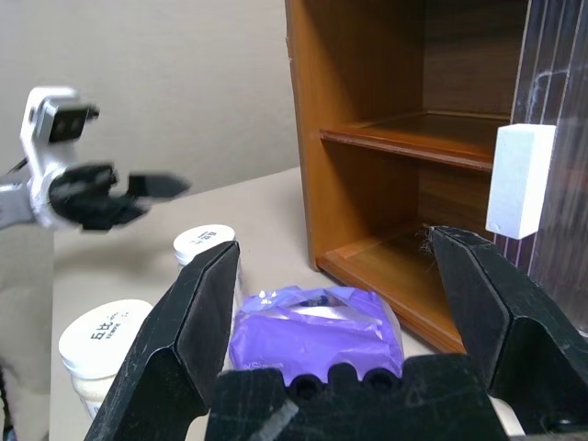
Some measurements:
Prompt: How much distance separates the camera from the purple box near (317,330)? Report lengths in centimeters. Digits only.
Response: 22.8

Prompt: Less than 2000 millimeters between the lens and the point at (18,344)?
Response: Yep

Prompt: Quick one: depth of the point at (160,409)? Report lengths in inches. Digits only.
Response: 2.6

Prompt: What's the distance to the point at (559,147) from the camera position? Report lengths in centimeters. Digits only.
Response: 17.9

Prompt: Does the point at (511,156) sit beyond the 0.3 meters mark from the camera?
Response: Nope

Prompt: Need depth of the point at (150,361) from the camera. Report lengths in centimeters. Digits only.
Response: 6.5

